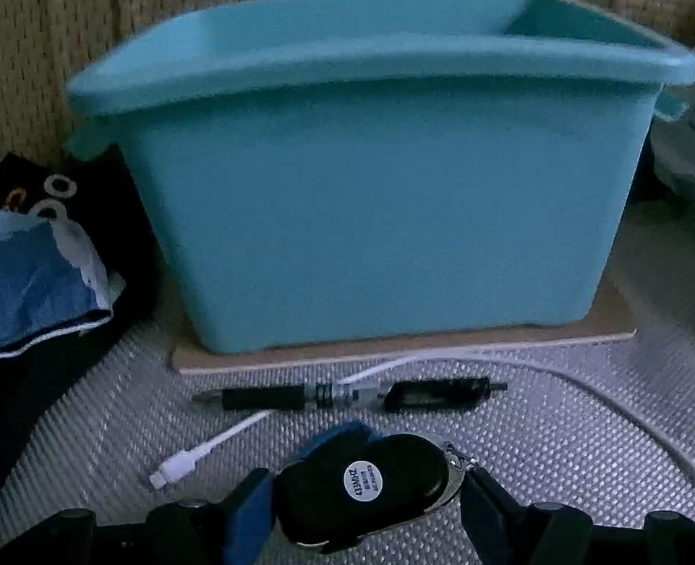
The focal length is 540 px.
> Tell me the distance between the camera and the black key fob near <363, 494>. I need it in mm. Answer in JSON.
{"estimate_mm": 124}
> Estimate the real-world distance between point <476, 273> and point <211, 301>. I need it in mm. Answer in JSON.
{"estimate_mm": 123}
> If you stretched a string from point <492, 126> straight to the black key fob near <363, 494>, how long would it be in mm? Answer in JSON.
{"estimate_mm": 142}
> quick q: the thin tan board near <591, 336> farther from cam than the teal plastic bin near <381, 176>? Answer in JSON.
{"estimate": true}
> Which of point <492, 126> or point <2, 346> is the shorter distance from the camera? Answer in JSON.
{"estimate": "point <492, 126>"}
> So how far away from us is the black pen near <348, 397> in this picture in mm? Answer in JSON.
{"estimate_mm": 240}
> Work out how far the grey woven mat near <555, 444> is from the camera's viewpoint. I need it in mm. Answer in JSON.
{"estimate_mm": 216}
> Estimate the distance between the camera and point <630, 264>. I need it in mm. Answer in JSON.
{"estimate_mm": 319}
